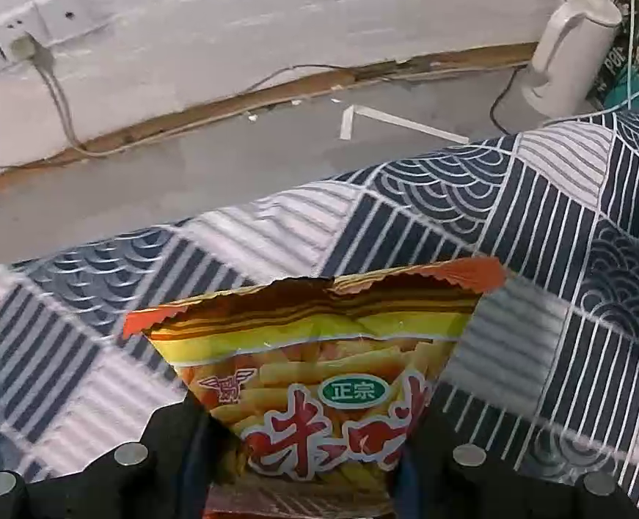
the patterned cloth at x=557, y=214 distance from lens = 26.3 centimeters
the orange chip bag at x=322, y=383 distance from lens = 8.5 centimeters
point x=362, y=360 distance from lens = 8.6 centimeters
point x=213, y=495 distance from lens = 8.8 centimeters
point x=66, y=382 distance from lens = 20.5 centimeters
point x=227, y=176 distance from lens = 73.6 centimeters
